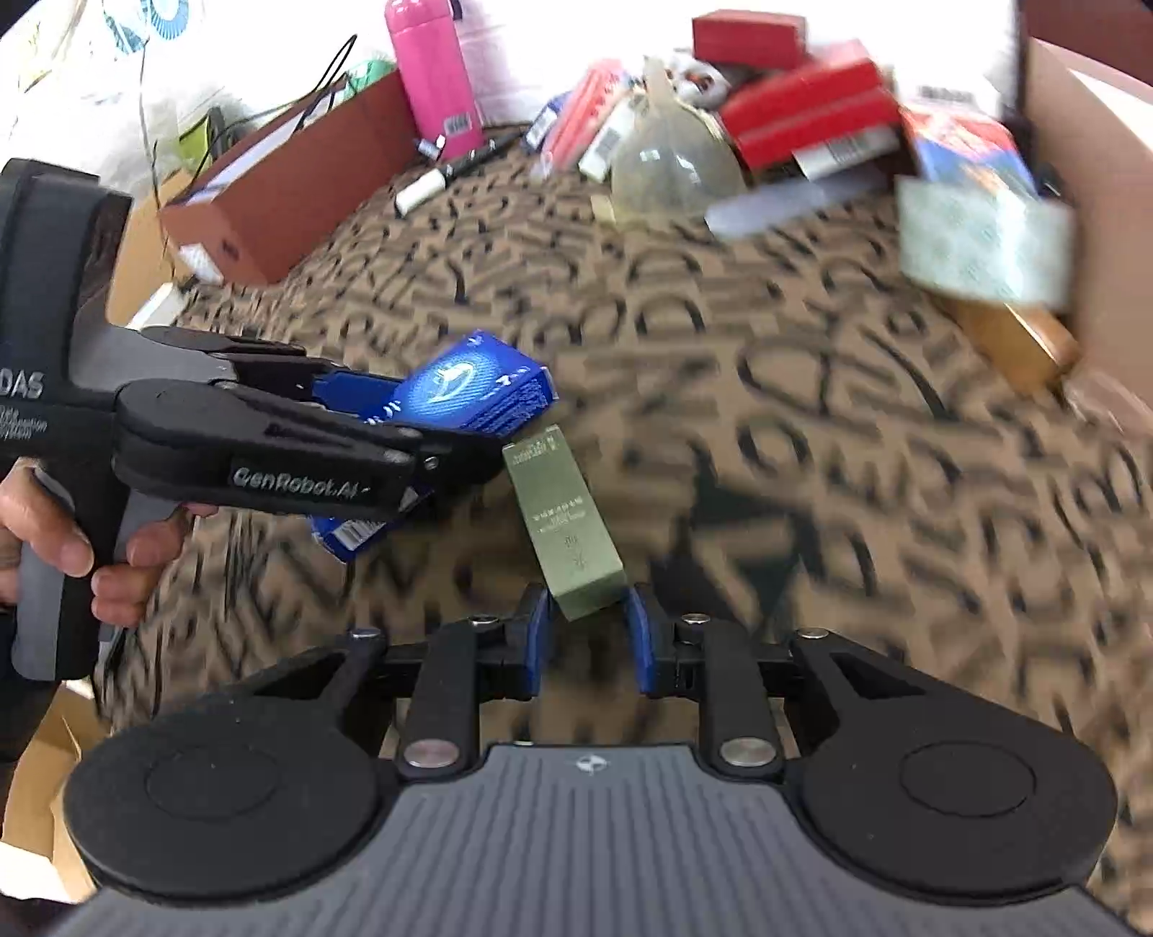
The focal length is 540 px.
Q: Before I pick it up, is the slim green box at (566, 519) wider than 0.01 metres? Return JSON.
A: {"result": true}
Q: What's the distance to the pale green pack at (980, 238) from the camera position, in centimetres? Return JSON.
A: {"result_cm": 15.9}
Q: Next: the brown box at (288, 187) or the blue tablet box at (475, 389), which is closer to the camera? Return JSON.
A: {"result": "blue tablet box"}
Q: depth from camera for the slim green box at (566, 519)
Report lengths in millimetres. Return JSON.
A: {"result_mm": 149}
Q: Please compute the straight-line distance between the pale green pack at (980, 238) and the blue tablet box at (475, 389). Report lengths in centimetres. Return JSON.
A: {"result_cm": 21.6}
